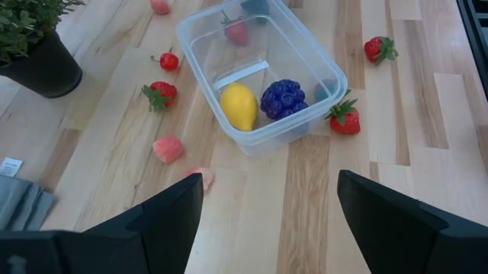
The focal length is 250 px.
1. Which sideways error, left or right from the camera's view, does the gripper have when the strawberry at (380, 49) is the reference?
left
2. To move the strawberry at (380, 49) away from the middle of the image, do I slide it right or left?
right
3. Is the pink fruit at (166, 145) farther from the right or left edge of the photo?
right
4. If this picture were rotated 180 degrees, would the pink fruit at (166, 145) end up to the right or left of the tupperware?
right
